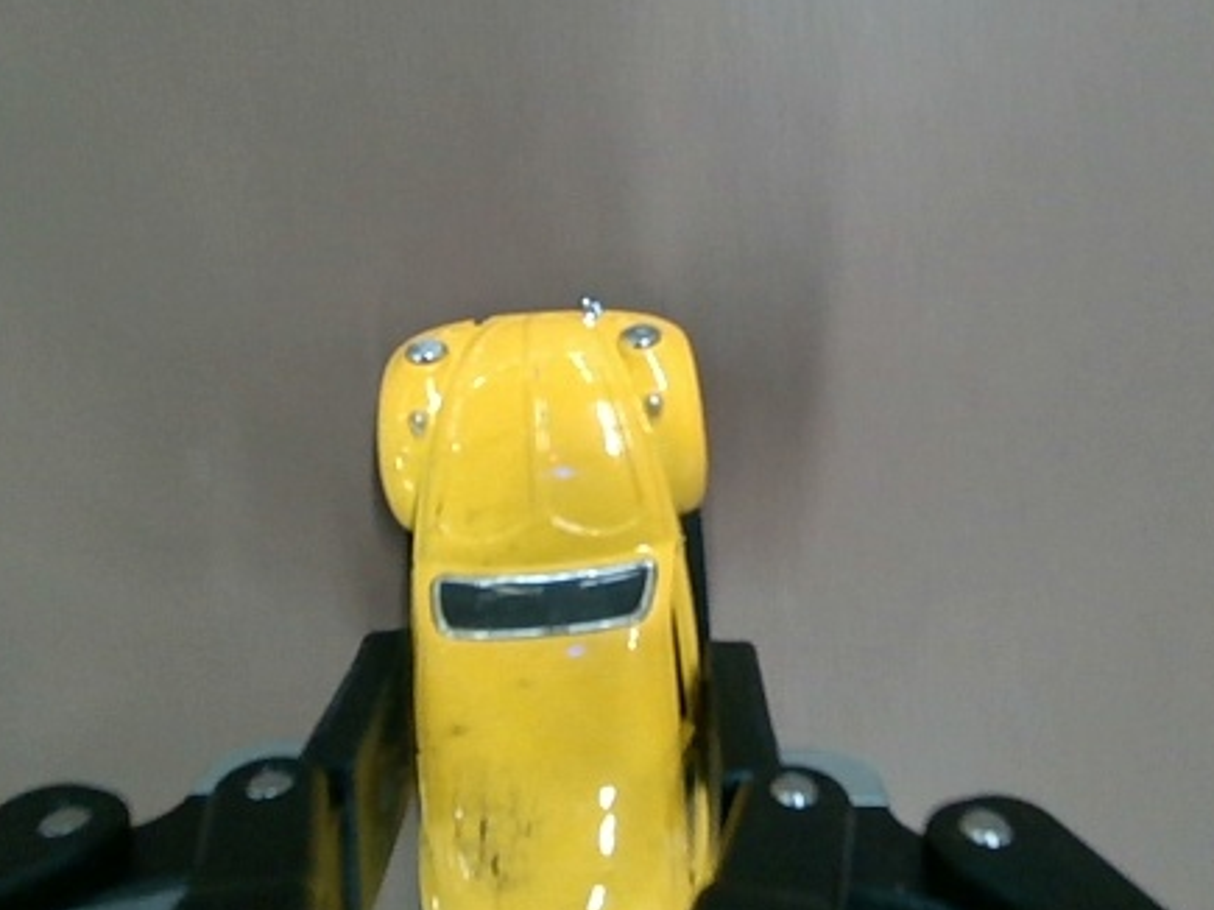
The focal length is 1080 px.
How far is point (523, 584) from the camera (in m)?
0.135
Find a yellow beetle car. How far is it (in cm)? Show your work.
Position in the image: (542, 626)
Edges: (415, 653), (701, 629)
Apparent size = sqrt((701 - 415)**2 + (653 - 629)**2) = 287 px
Physical size ~ 3.7 cm
Distance from the camera = focal length * physical size / apparent size = 1080 * 3.7 / 287 = 13.9 cm
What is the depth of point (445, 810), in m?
0.134
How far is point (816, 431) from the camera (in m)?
0.166
